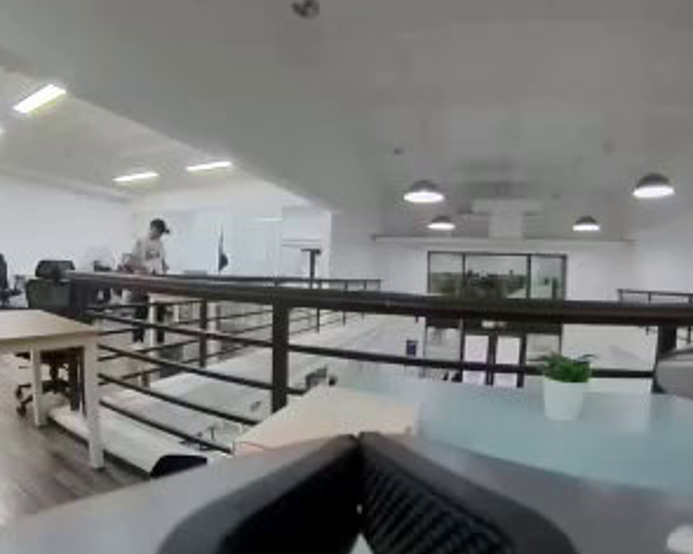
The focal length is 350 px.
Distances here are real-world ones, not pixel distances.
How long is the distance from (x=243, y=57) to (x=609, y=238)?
638.8cm

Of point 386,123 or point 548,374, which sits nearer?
point 548,374

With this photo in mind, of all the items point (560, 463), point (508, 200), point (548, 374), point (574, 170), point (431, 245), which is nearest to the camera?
point (560, 463)

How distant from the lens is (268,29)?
2765mm

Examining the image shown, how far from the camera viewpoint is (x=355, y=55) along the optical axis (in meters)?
3.080

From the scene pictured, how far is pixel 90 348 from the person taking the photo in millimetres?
1435

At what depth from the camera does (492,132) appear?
423.6 cm

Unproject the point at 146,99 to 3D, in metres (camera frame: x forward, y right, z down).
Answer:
(2.065, -1.371, -1.214)

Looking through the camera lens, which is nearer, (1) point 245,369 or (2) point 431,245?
(1) point 245,369

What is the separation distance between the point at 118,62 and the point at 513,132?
14.414ft

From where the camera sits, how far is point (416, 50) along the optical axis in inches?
116.77

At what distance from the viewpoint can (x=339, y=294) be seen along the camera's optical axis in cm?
124.6

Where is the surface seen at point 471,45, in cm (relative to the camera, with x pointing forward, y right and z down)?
(283.9, 117.5, -215.9)

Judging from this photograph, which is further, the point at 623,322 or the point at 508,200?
the point at 508,200

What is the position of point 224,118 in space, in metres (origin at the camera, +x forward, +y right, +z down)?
(2.755, -1.042, -1.353)

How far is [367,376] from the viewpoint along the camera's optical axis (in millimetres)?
1070

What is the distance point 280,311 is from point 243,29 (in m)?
2.593

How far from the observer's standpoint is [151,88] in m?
2.065

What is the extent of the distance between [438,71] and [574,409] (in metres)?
3.528

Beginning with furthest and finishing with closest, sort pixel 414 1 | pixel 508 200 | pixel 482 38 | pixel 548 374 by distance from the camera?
1. pixel 508 200
2. pixel 482 38
3. pixel 414 1
4. pixel 548 374

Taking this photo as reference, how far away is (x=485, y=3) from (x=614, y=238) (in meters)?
5.042

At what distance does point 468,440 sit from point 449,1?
10.313 ft

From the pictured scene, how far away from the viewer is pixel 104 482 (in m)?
1.338
